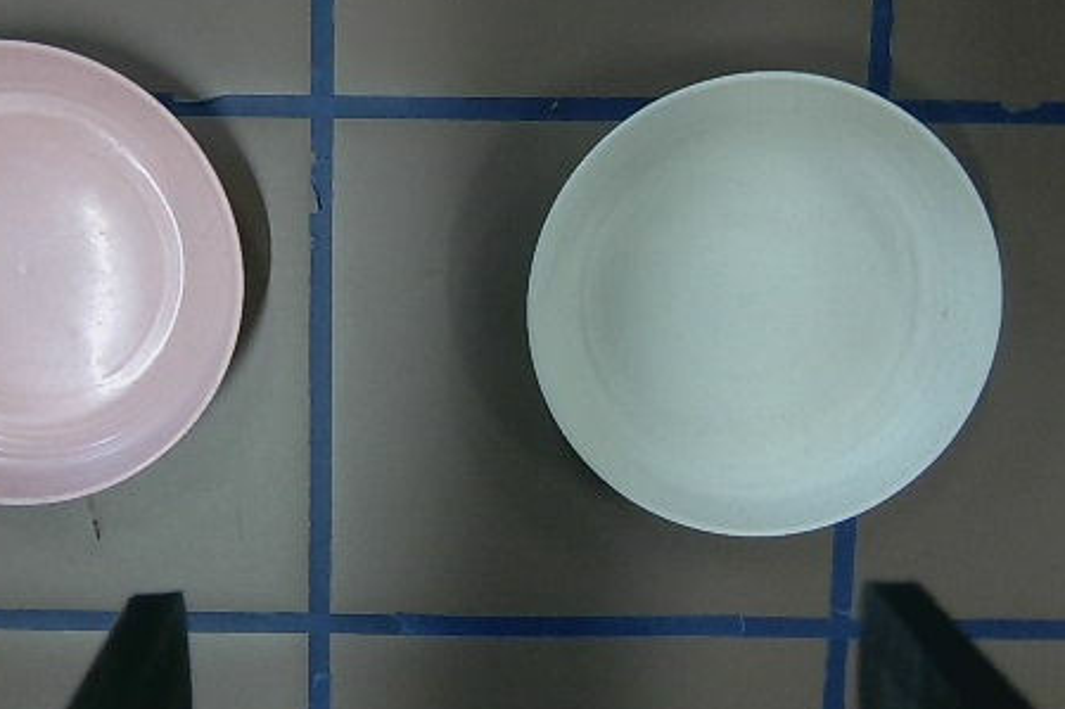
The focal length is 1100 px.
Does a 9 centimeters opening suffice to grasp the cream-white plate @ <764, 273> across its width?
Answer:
No.
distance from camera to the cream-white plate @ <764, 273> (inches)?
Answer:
19.2 inches.
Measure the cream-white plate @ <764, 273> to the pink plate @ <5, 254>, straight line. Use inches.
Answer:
13.4 inches.
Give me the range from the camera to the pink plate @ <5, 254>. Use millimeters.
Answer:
495 millimeters.
